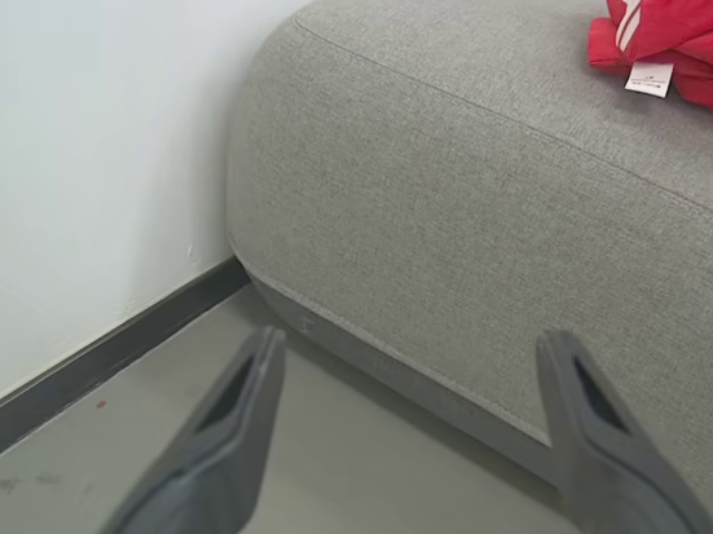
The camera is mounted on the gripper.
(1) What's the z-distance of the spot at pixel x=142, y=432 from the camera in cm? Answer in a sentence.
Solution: The depth at the spot at pixel x=142, y=432 is 56.2 cm.
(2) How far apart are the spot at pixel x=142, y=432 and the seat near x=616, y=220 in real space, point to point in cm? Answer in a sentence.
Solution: In the real scene, the spot at pixel x=142, y=432 and the seat near x=616, y=220 are separated by 43.4 cm, point to point.
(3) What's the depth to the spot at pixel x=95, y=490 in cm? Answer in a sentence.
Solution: The spot at pixel x=95, y=490 lies at roughly 51.2 cm from the camera.
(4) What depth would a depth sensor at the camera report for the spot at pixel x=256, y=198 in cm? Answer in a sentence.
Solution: The distance between the lens and the spot at pixel x=256, y=198 is 52.5 cm.
